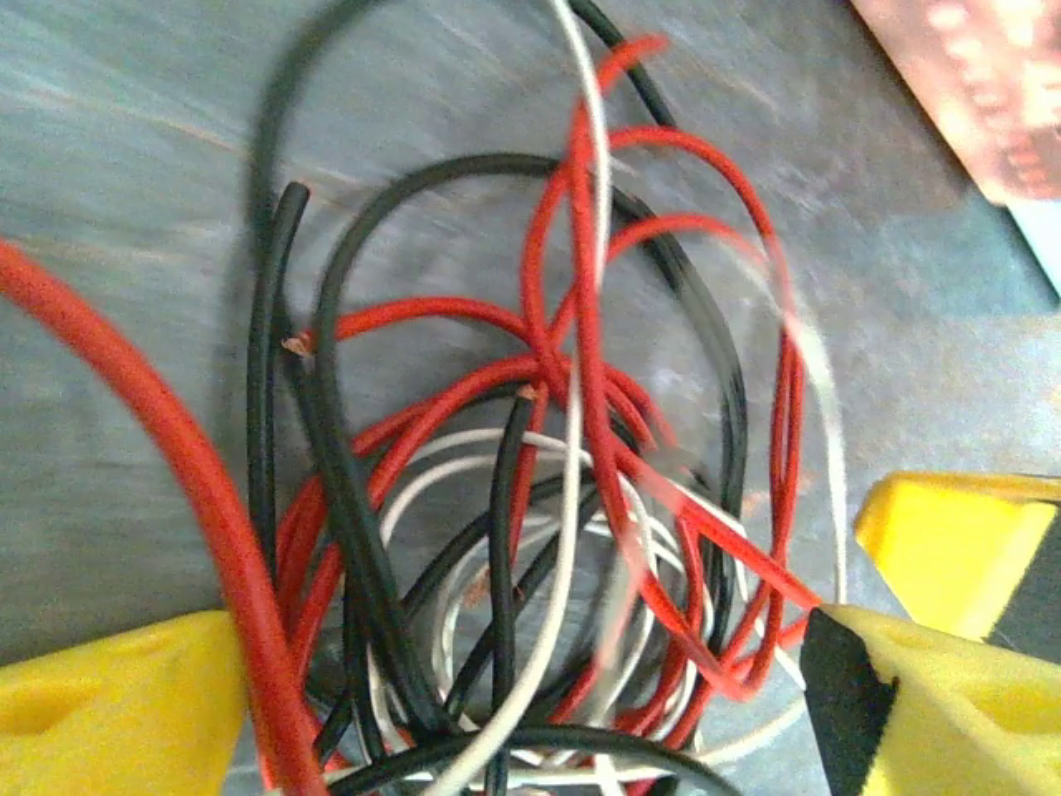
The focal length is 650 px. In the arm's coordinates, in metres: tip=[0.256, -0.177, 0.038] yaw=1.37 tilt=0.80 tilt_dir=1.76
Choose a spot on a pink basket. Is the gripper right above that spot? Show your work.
Pink basket: at (978, 85)
Where the gripper would land: (489, 617)
Gap right in the picture ≈ 0.188 m
Gap up in the picture ≈ 0.109 m
Picture right, in the arm's axes = (cos(yaw), sin(yaw)) = (cos(1.37), sin(1.37)) = (0.199, 0.980)
Picture up, in the arm's axes = (-sin(yaw), cos(yaw)) = (-0.980, 0.199)
Move = gap right * picture right + gap up * picture up = 0.188 * (0.199, 0.980) + 0.109 * (-0.980, 0.199) = (-0.069, 0.206) m
New position = tip + move = (0.256, -0.177) + (-0.069, 0.206) = (0.187, 0.029) m
Distance to move = sqrt((-0.069)^2 + 0.206^2) = 0.217 m
Lined up (within 0.02 m)? 0.217 >= 0.02, so no
